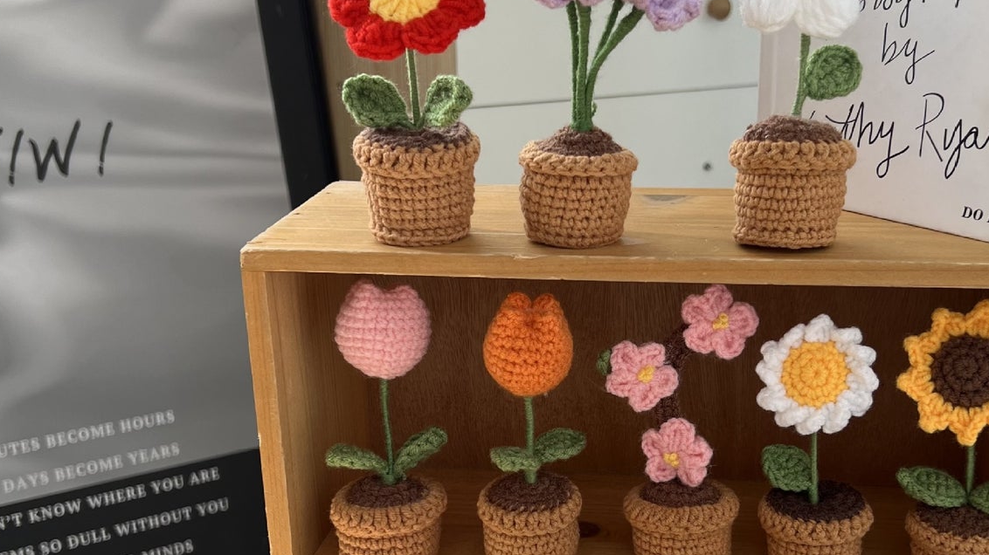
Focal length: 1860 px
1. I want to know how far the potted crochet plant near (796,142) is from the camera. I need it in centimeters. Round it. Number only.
58
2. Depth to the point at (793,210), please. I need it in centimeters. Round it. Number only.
58
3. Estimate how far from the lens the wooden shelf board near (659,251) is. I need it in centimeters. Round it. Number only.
59
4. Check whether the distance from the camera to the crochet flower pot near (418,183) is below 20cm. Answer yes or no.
No.
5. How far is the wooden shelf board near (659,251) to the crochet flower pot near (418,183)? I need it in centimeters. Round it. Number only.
8
